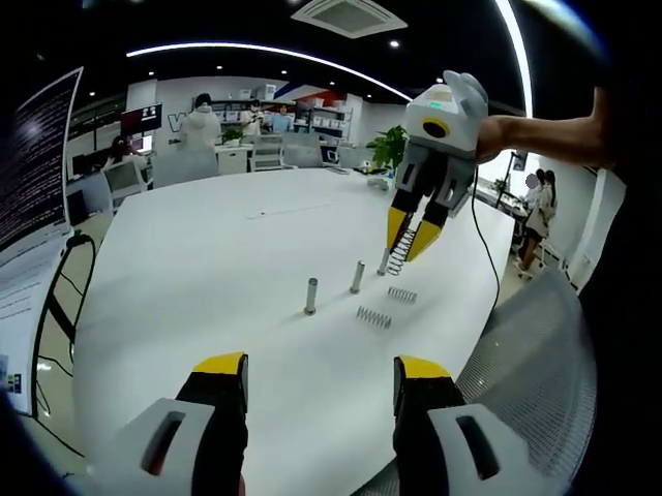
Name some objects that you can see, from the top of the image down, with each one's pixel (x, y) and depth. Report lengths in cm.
1. green potted plant: [232, 135]; 297.5 cm
2. green potted plant: [388, 148]; 82.0 cm
3. white office chair: [298, 150]; 217.2 cm
4. white office chair: [266, 154]; 281.6 cm
5. white office chair: [173, 167]; 94.0 cm
6. metal cylindrical pin: [355, 288]; 35.2 cm
7. metal cylindrical pin: [309, 309]; 30.0 cm

